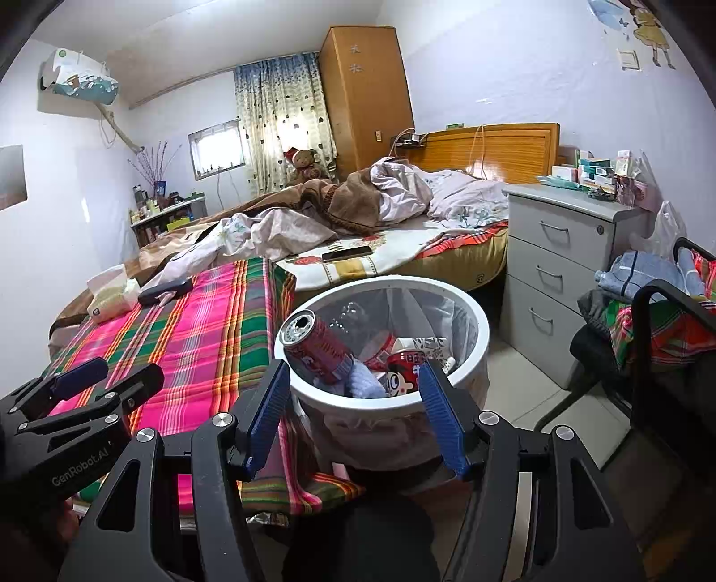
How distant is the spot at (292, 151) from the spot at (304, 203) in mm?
Straight line: 1866 millimeters.
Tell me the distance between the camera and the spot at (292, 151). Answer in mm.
About 2456 millimeters from the camera.
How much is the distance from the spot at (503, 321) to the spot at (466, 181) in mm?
They're about 650 millimeters apart.
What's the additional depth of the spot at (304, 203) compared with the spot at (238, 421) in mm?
About 926 millimeters further away.
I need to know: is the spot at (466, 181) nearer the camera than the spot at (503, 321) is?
No.
